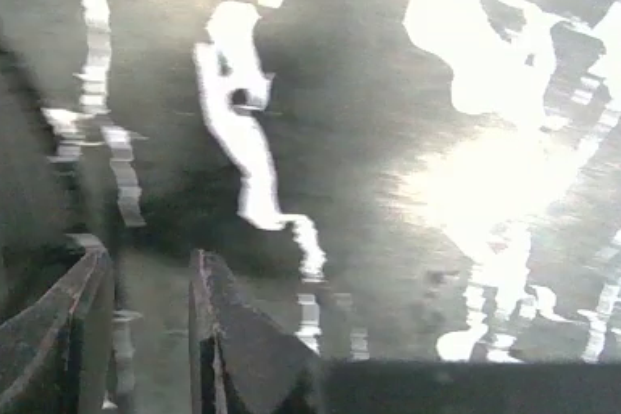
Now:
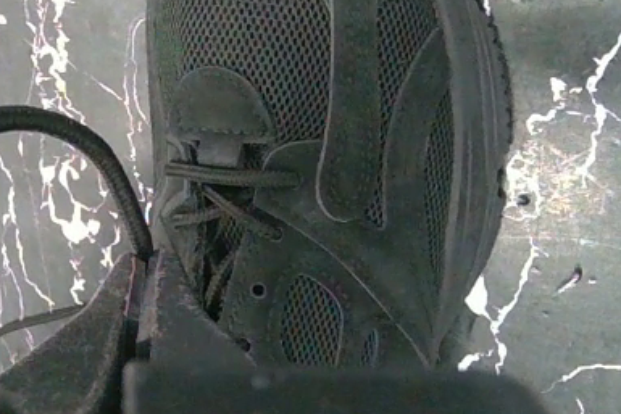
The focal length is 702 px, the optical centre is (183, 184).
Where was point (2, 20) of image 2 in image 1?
out of view
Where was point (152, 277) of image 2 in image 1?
on the gripper
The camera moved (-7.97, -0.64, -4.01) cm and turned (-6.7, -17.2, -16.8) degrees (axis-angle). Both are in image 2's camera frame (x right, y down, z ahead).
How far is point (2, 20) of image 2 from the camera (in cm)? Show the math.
In image 1: out of view, so can't triangulate
Depth by eye ≈ 31.8 cm
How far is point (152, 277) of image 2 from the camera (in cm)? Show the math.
In image 1: it moves with the camera, so can't triangulate
Depth by eye ≈ 12.6 cm
